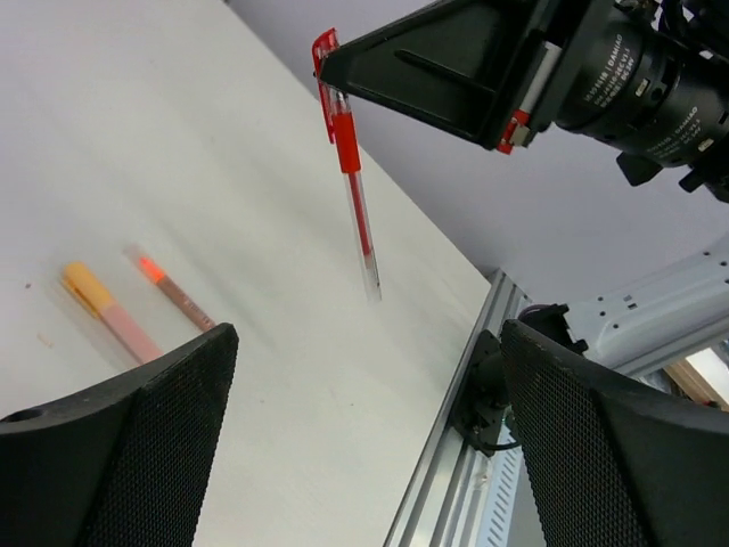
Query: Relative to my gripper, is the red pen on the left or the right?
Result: I'm going with left.
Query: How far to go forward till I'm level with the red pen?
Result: 11.5 cm from the fingertips.
